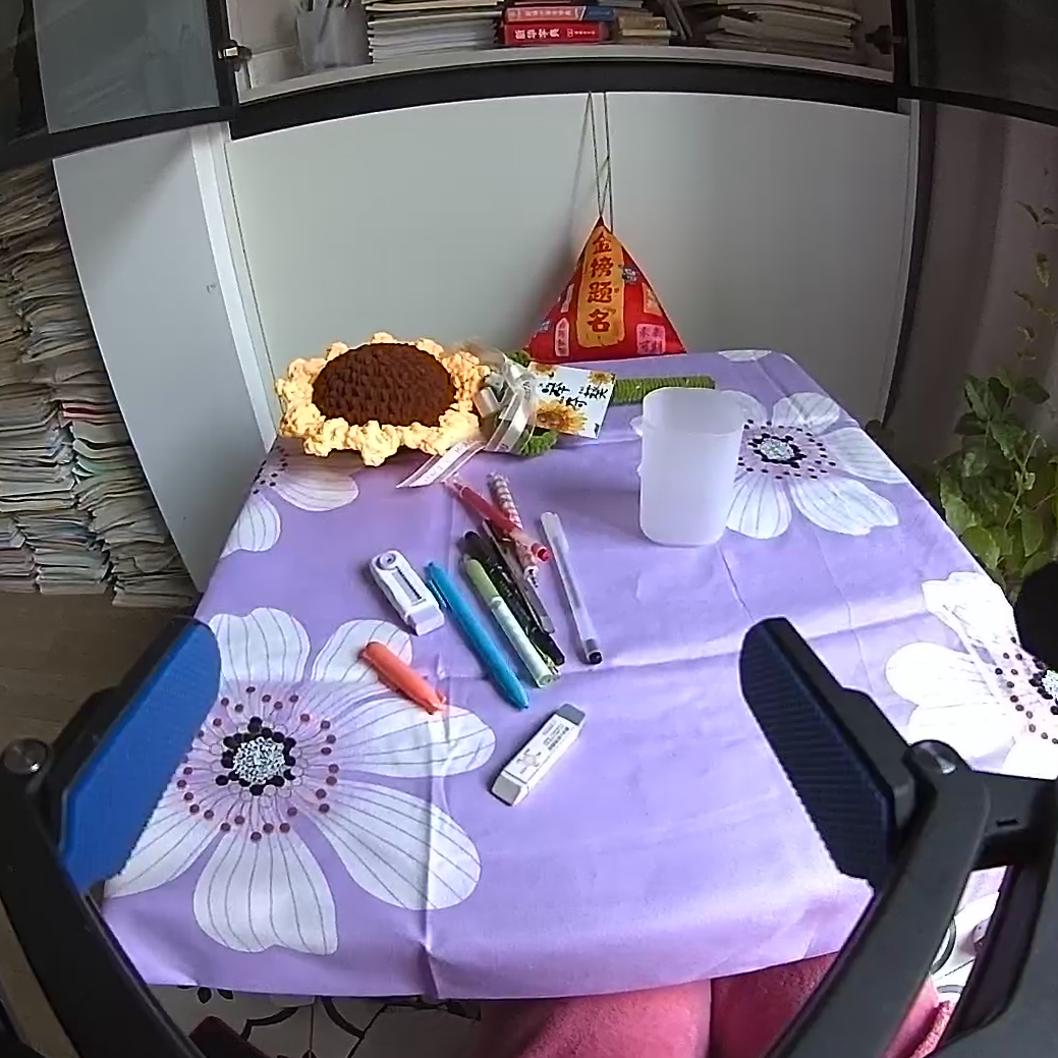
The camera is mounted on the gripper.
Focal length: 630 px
(1) Determine the physical width of the cup near <668, 494>. Tell me briefly.
Solution: A grasp on the cup near <668, 494> requires a jaw opening of about 2.6 inches.
(2) I'm curious how long the cup near <668, 494> is. Tell me briefly.
Solution: From one end to the other, the cup near <668, 494> is roughly 4.4 inches.
(3) Say the depth of the blue pen near <476, 632>. Tell me briefly.
Solution: In this image, the depth of the blue pen near <476, 632> is roughly 14.6 inches.
